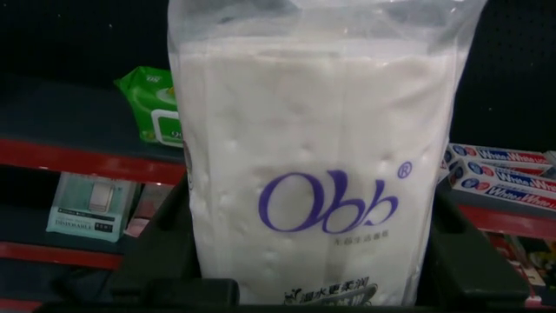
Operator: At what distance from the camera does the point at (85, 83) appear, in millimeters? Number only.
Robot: 507
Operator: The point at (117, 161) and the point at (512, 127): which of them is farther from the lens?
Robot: point at (512, 127)
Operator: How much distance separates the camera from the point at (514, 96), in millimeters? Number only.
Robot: 591
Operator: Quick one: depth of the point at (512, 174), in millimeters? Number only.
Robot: 497
